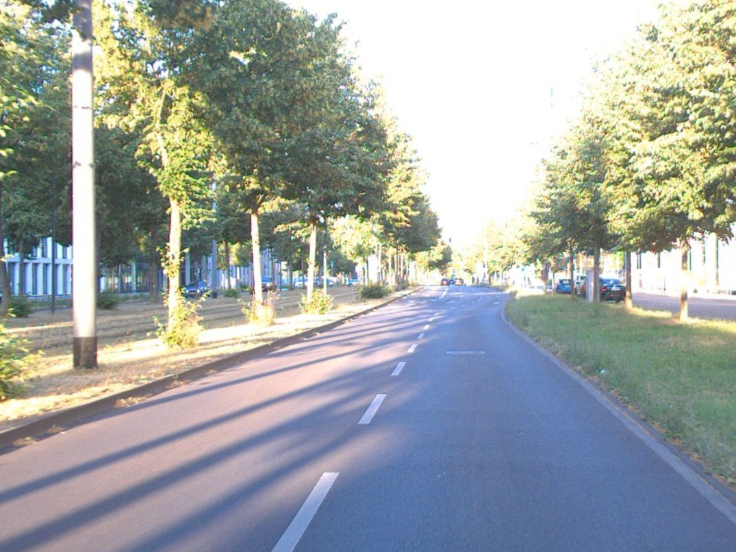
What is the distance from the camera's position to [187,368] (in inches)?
711

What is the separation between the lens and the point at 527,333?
108 feet

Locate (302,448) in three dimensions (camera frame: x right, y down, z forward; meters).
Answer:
(-0.61, 1.55, 10.61)

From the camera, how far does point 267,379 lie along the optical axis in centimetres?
1812

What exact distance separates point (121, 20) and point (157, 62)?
1317 mm

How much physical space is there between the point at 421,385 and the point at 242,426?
16.9 ft

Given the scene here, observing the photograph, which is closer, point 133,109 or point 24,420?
point 24,420

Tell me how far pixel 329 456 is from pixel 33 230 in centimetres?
6382

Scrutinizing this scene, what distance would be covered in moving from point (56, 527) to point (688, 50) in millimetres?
16521

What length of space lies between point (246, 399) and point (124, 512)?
23.6 ft

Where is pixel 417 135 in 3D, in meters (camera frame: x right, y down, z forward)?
(3.26, -8.74, 72.50)

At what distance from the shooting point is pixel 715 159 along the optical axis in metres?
22.0

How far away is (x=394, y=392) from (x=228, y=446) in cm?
519

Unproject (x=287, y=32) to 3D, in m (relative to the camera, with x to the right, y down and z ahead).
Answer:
(-1.60, -4.64, 22.41)

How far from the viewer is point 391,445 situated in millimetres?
10715

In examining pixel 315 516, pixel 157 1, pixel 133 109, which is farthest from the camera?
pixel 133 109

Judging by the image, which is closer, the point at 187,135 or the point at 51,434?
the point at 51,434

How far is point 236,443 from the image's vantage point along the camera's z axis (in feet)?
36.1

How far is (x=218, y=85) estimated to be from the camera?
21642 millimetres

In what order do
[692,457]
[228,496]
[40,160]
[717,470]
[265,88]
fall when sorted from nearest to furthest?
[228,496]
[717,470]
[692,457]
[265,88]
[40,160]

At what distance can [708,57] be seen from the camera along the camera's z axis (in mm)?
20763

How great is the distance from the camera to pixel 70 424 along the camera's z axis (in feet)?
38.9

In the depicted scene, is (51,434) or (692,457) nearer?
(692,457)
